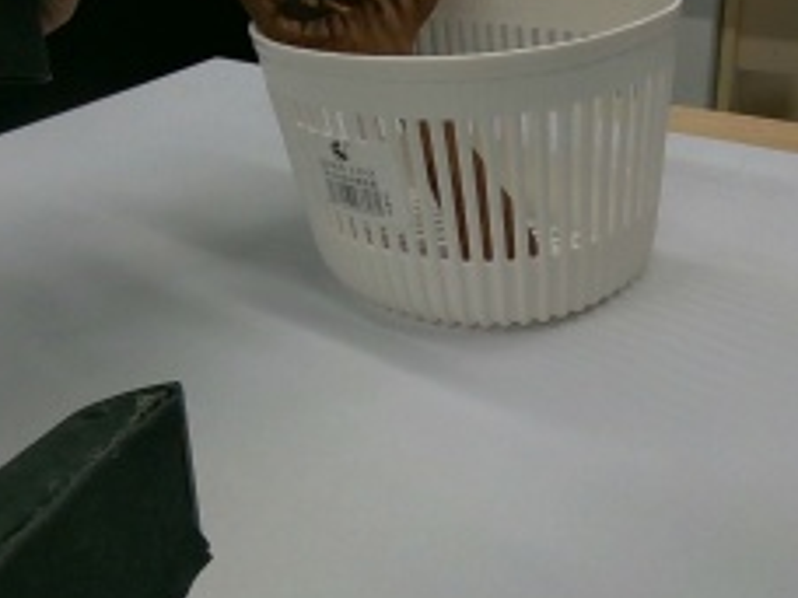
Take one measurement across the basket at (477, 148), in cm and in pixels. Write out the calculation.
Actual size ~ 13.3 cm
Opposite edges: (289, 146), (663, 131)
Apparent size = sqrt((663 - 289)**2 + (146 - 131)**2) = 374 px
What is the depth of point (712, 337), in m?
0.271
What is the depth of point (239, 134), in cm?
48.7
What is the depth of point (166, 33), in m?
0.972
